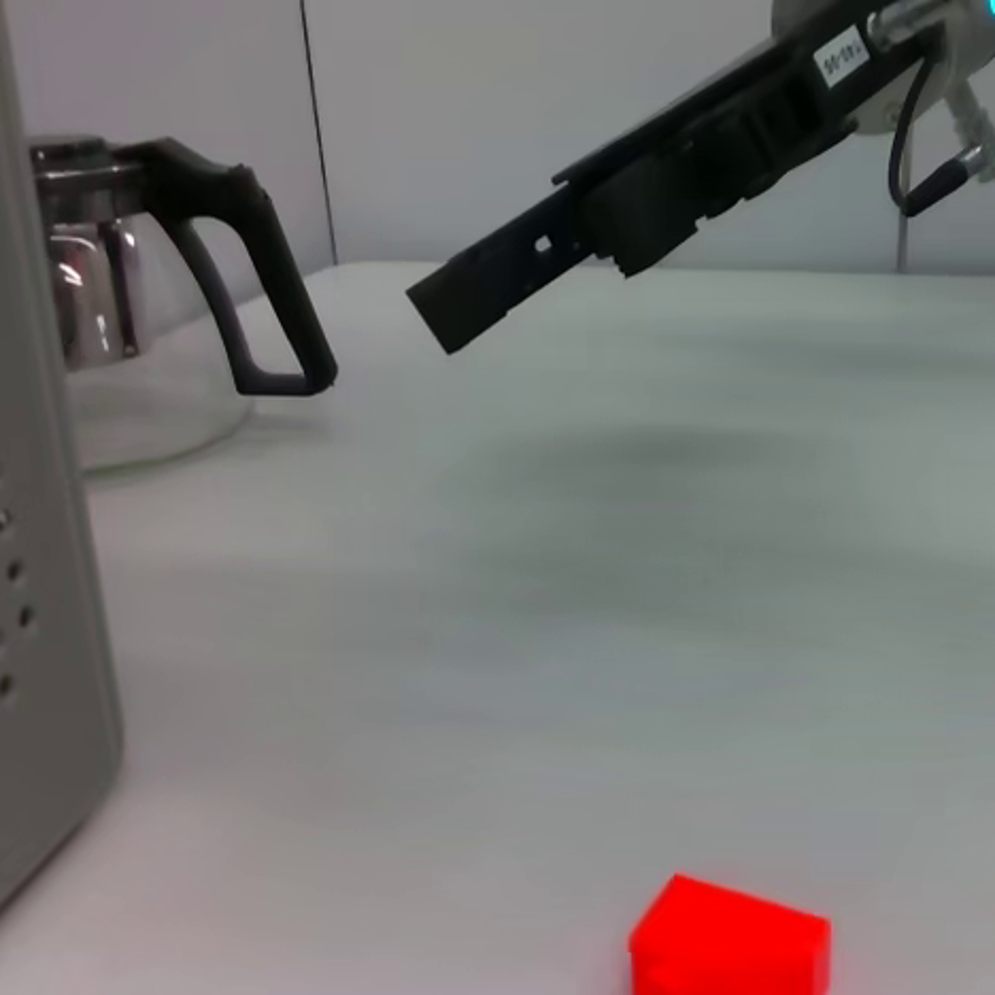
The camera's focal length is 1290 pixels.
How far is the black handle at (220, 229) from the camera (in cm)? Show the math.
Physical size ~ 10.7 cm
Opposite edges: (175, 140), (305, 394)
Apparent size = sqrt((305 - 175)**2 + (394 - 140)**2) = 285 px
Distance = focal length * physical size / apparent size = 1290 * 10.7 / 285 = 48.4 cm
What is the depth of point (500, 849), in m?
0.284
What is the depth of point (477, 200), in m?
0.872
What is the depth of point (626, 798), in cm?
30.0
